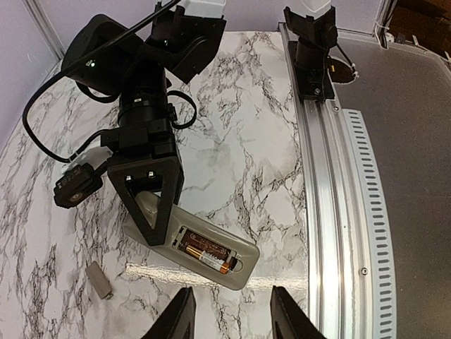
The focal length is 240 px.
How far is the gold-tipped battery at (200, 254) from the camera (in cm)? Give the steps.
Actual size ≈ 4.4 cm
Edges: (186, 246), (228, 270)
Size in the image = √((228 − 186)² + (270 − 246)²) = 48 px
Depth = focal length × actual size / size in the image = 240 × 4.4 / 48 = 22.0 cm
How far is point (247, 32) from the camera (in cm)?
53.4
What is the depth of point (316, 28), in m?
0.32
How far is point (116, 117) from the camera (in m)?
0.42
